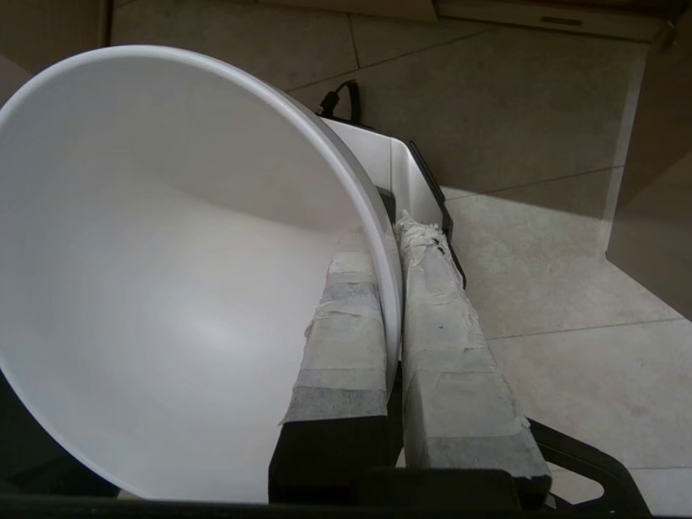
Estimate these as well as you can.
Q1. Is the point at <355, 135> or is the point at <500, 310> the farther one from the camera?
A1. The point at <500, 310>

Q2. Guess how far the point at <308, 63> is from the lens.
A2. 111.6 cm

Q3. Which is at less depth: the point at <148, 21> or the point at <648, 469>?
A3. The point at <648, 469>

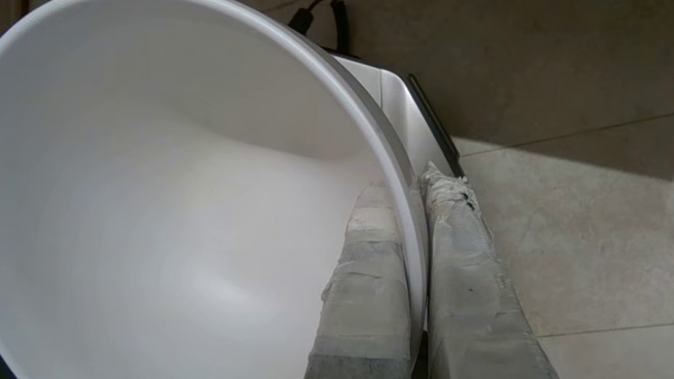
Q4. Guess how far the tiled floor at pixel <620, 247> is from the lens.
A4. 80.7 cm

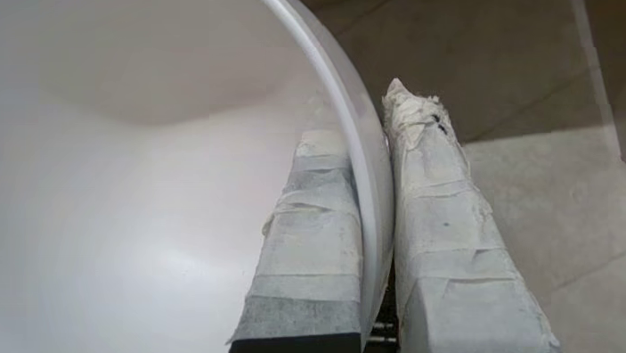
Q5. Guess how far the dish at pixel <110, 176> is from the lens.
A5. 17.7 cm

